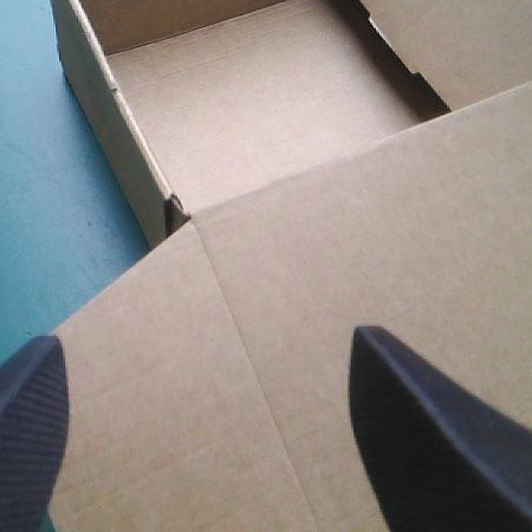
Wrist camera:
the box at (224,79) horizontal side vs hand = right
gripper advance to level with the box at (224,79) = 32 centimetres
